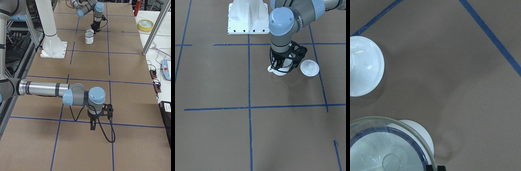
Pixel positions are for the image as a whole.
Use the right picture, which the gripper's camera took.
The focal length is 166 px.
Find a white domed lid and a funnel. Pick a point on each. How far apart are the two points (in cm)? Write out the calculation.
White domed lid: pixel (356, 66), depth: about 27.1 cm
Funnel: pixel (375, 144), depth: about 19.3 cm
Offset across the image: about 11.5 cm
Depth offset = 27.1 - 19.3 = 7.8 cm
Total distance = sqrt(offset across the image^2 + depth offset^2) = sqrt(11.5^2 + 7.8^2) = 13.9 cm
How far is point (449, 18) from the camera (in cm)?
27.9
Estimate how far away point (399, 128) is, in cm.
19.6
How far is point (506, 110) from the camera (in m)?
0.255
